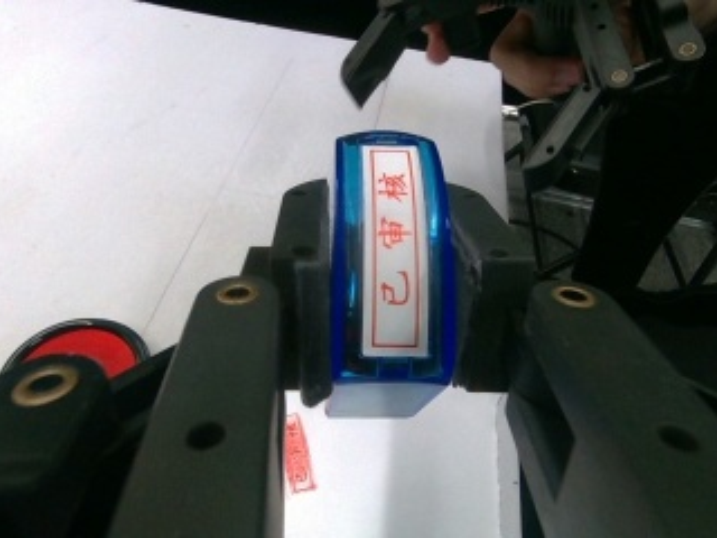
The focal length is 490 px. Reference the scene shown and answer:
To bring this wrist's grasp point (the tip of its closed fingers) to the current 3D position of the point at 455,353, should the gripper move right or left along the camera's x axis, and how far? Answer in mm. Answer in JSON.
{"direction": "right", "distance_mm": 17}

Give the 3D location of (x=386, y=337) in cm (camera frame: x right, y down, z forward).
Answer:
(0.5, 1.3, 9.4)

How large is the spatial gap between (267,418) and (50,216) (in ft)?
1.010

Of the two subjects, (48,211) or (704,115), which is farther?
(704,115)

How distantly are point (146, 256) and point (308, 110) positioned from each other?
0.188 metres

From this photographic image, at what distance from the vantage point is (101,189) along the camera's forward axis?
31.8 cm

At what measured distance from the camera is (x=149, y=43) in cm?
44.1

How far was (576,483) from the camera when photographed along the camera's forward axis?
2.48 inches

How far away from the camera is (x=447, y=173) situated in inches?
14.60

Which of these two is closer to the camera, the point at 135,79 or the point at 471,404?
the point at 471,404

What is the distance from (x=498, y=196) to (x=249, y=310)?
31.5 centimetres

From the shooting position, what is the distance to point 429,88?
1.462ft

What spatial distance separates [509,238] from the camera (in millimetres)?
93

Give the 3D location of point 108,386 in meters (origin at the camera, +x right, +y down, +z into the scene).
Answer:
(-0.033, 0.016, 0.063)

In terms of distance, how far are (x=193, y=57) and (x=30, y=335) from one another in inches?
11.64

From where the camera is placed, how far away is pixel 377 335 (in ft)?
0.309

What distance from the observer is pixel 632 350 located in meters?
0.068

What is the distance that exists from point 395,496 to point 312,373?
15.1 centimetres

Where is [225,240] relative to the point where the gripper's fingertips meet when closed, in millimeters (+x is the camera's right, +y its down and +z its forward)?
(-85, -13, 193)

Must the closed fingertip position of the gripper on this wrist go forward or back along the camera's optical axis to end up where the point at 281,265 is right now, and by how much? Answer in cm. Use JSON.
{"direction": "back", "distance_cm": 2.2}

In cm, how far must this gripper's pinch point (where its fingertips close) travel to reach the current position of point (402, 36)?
15.7

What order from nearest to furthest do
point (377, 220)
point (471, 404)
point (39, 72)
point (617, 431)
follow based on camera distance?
point (617, 431) → point (377, 220) → point (471, 404) → point (39, 72)

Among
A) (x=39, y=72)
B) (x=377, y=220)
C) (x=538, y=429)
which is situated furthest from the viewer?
(x=39, y=72)

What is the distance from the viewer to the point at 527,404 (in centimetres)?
8.3

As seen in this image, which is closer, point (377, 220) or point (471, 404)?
point (377, 220)

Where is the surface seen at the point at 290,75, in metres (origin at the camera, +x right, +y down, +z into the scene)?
(-0.061, -0.173, 0.433)
